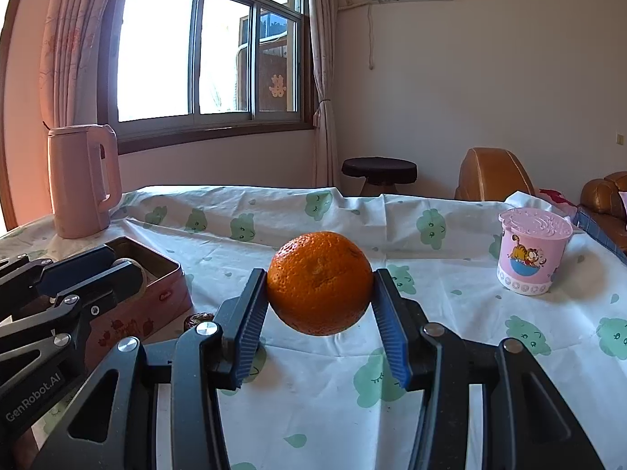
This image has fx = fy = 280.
Operator: width check, the large orange located at x=319, y=283 vs 3in: is it wider
Robot: no
Operator: If you measured from the camera, would the pink cartoon cup located at x=533, y=254 or the stool located at x=379, y=168 be closer? Answer in a sentence.
Robot: The pink cartoon cup sits closer.
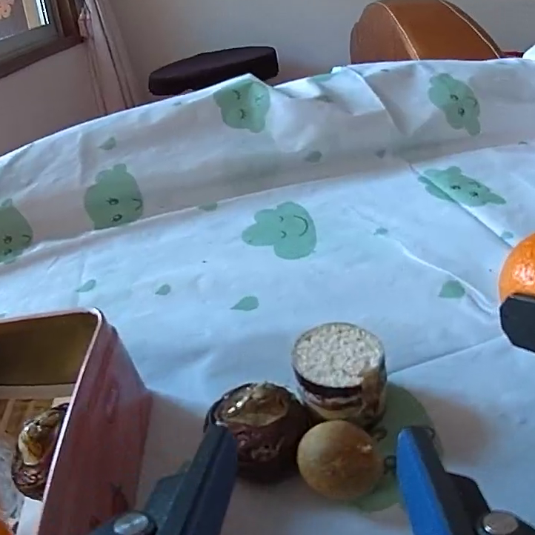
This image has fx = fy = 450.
Operator: width check, the small tan fruit located at x=339, y=458 vs 0.44in: is it wider
Robot: yes
